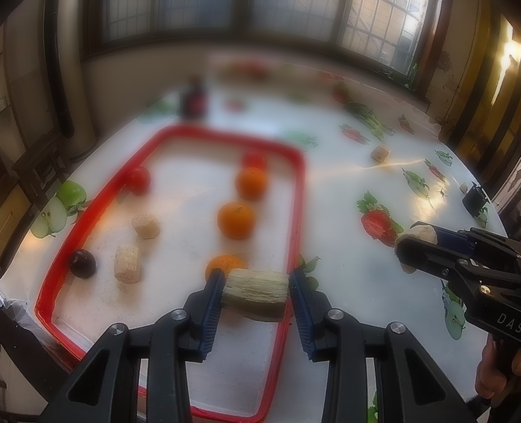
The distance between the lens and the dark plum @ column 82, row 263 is 13.8 centimeters.
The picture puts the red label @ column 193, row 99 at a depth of 34.0 centimeters.
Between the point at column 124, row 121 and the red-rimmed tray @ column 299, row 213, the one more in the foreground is the red-rimmed tray @ column 299, row 213.
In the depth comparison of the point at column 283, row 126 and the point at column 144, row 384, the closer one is the point at column 144, row 384.
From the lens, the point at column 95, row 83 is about 118.7 centimeters away.
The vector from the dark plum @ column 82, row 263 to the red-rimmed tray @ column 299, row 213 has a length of 21.1 centimeters.
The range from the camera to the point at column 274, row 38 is 107.0 centimeters.
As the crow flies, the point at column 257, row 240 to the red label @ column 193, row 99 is 29.3 centimeters.
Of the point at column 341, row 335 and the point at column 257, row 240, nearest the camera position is the point at column 341, row 335.
